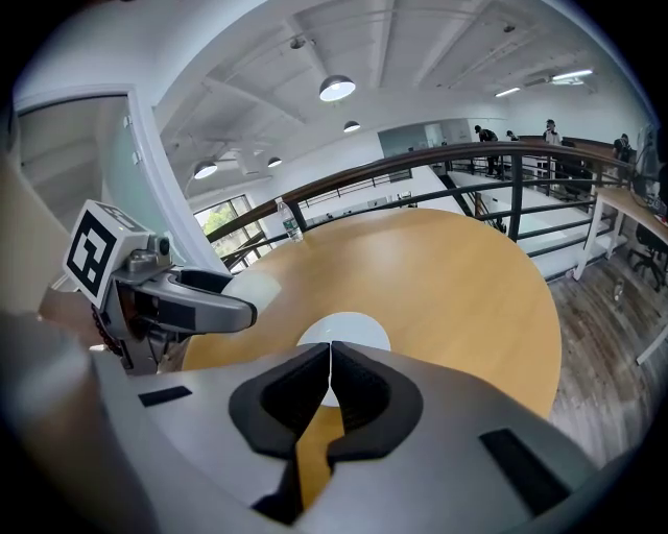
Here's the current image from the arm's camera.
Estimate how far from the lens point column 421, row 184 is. The distance between the lens and point column 421, row 184 is 439.8 cm.
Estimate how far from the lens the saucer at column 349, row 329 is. The distance between the lens and the saucer at column 349, row 329 is 24.8 cm.
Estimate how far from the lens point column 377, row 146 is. The distance between the lens and point column 377, row 146 is 490.8 cm.
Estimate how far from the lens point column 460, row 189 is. The distance between the lens and point column 460, row 189 is 64.7 cm.
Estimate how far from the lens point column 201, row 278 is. The distance between the lens and point column 201, row 278 is 15.4 cm.
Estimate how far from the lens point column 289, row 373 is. The distance between the lens and point column 289, row 373 is 6.3 cm.
